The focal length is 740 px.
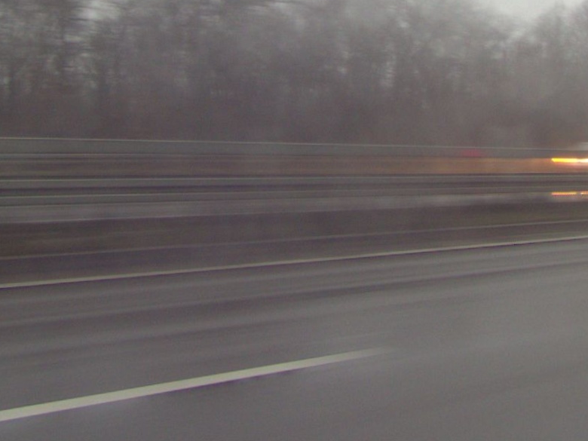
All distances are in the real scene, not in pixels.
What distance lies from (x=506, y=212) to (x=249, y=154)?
510 centimetres

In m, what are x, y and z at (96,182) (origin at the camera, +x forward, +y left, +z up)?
(9.70, 2.64, 0.48)

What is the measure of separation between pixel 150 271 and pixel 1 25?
4454 cm

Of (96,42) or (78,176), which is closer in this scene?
(78,176)

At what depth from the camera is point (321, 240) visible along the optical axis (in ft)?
35.6

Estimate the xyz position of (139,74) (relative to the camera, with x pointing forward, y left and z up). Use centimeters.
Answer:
(4322, 929, 837)

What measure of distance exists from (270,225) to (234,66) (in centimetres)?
2579

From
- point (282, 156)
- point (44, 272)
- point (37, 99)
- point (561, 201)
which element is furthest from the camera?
point (37, 99)

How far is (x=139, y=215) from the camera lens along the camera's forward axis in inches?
411

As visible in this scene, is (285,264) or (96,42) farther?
(96,42)

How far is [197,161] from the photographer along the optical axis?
10736 mm

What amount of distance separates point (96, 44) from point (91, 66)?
1.26 metres

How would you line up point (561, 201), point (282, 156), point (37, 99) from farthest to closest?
point (37, 99) > point (561, 201) > point (282, 156)

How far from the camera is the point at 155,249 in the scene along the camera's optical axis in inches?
369

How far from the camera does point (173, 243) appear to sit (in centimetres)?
957

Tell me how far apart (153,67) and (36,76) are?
6740 mm

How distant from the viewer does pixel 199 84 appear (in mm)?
56935

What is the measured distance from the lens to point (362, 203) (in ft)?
39.6

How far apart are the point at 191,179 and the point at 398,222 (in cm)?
347

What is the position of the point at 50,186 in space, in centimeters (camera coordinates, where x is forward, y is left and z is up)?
(932, 312, 41)

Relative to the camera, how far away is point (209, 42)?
4084 centimetres

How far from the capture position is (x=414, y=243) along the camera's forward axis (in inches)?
424

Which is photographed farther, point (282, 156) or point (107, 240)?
point (282, 156)
